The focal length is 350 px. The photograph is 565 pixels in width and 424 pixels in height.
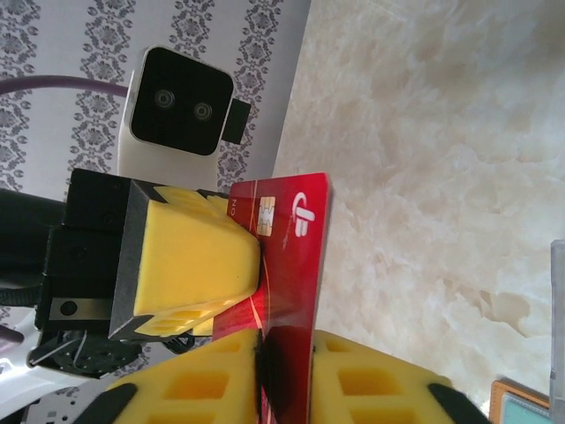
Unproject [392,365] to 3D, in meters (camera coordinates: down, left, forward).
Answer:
(0.030, -0.022, 0.070)

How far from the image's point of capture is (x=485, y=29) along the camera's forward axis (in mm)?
315

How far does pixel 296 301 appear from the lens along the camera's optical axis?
81 mm

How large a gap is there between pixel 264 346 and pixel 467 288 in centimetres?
26.5

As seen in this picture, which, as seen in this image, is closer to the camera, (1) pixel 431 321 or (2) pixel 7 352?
(2) pixel 7 352

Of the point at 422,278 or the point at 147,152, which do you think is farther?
the point at 422,278

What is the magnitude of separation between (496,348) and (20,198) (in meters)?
0.344

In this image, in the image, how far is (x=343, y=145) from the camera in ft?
1.639

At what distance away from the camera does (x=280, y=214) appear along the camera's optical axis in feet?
0.301

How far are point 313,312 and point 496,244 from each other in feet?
0.867

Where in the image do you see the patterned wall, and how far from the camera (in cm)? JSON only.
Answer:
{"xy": [53, 36], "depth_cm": 57.6}

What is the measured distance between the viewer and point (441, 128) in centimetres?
34.4

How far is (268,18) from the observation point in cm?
70.6

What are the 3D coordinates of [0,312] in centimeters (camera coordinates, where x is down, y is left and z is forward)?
(15.8, 46.1, 56.2)

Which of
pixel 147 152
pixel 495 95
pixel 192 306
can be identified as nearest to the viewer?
pixel 192 306

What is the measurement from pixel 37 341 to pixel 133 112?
211 millimetres

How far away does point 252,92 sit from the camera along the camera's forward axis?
28.66 inches

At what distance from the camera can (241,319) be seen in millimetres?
105
